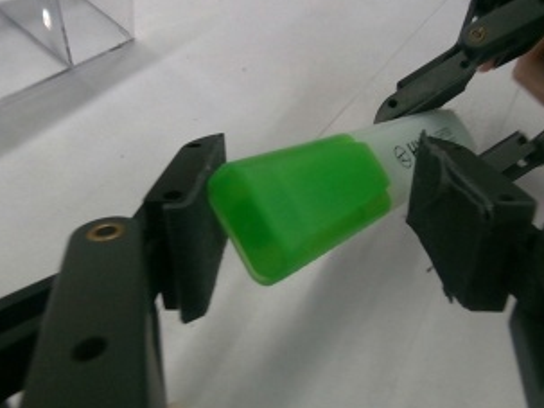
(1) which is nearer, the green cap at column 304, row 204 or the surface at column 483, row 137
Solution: the green cap at column 304, row 204
